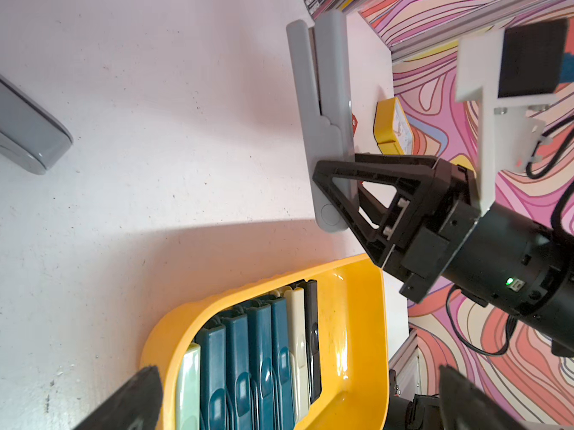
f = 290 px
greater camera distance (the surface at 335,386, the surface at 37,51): The surface at 335,386.
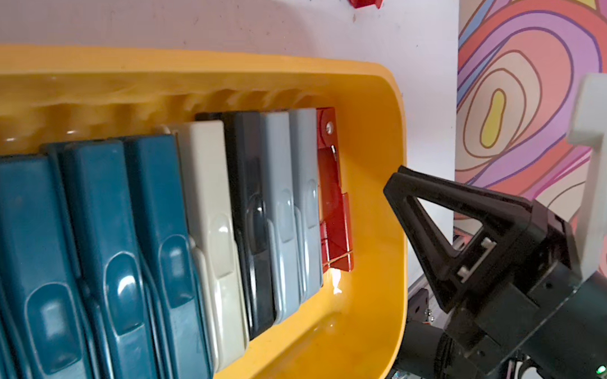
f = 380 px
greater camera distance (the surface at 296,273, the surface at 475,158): The surface at 475,158.
